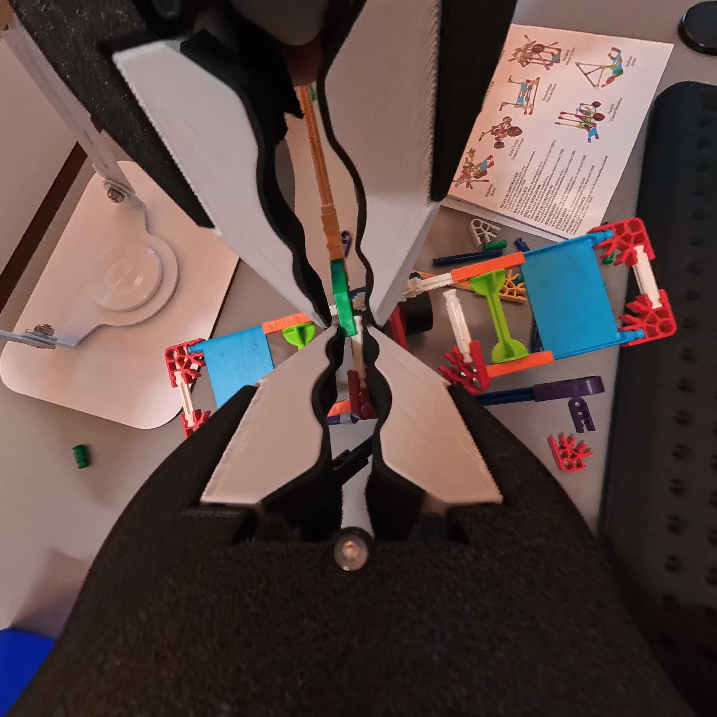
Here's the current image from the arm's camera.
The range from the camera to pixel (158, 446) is 0.23 meters.
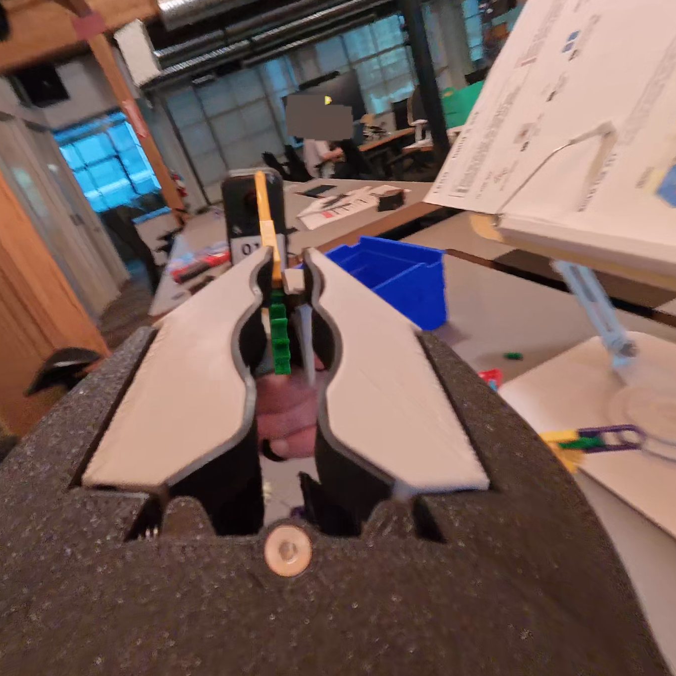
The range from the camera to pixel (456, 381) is 0.09 meters.
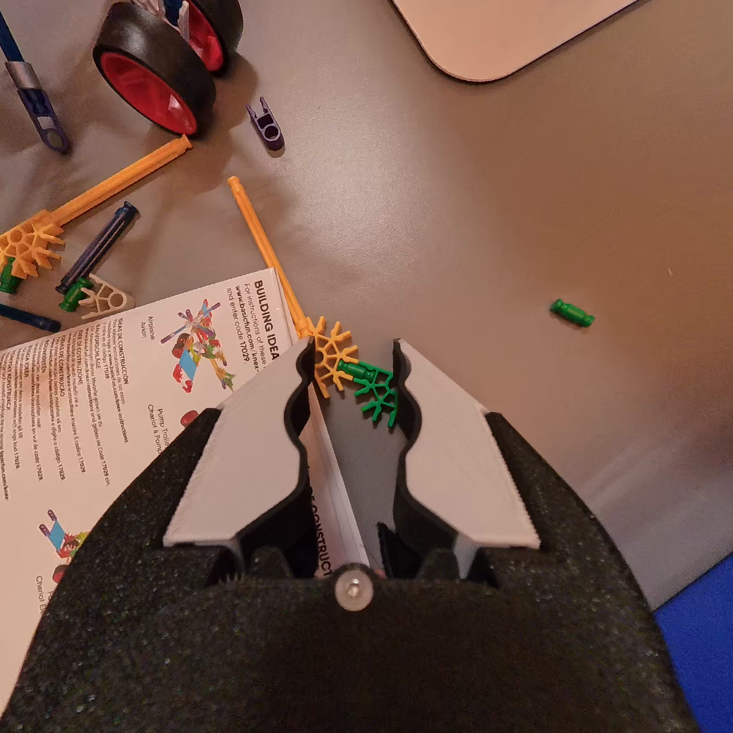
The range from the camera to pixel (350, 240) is 0.16 meters.
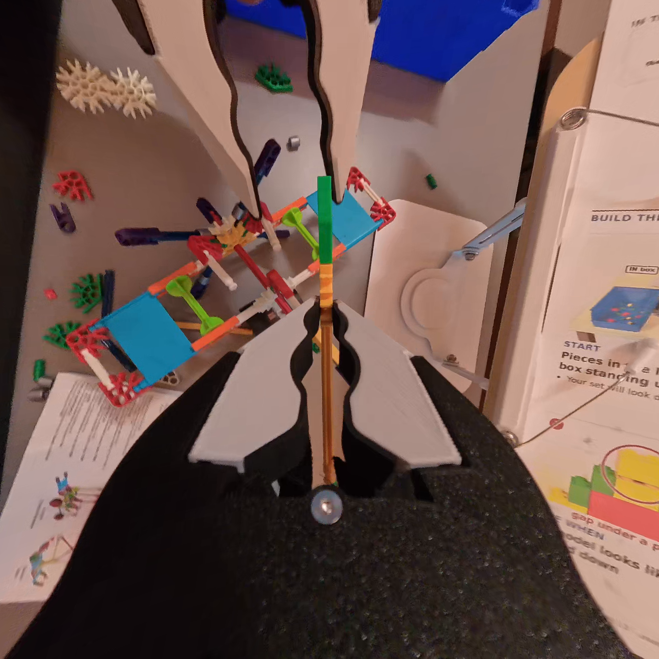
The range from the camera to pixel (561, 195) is 0.16 meters.
